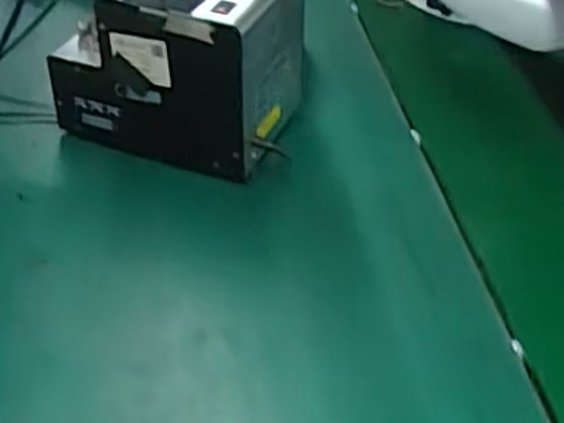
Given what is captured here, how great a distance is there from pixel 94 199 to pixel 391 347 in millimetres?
272

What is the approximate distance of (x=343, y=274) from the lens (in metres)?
0.649

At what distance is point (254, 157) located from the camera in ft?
2.306

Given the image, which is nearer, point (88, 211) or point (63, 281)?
point (63, 281)

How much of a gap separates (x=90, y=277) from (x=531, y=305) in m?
0.383

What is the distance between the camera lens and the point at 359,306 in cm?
61.8

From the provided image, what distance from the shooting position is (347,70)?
2.835 feet

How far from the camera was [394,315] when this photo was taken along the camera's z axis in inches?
24.05

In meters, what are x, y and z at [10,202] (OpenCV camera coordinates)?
(-0.220, -0.007, 0.687)

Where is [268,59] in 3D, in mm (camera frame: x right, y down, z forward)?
(-10, -121, 679)

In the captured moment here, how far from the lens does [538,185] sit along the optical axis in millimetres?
780

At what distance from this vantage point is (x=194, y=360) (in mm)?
572

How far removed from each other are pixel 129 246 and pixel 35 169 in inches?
5.25

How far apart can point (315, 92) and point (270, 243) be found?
0.199m

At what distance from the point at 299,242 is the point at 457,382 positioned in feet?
0.580

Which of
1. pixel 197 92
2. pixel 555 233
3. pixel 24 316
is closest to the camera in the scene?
pixel 24 316

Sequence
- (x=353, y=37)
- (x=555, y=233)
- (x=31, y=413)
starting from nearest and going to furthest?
(x=31, y=413) → (x=555, y=233) → (x=353, y=37)

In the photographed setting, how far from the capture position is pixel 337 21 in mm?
930

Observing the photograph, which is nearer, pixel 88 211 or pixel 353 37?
pixel 88 211

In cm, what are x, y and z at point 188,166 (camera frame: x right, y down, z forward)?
(-7.9, -3.8, 72.0)

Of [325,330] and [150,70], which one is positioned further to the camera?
[150,70]

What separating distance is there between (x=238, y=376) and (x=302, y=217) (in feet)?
0.583

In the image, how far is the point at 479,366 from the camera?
1.842 feet
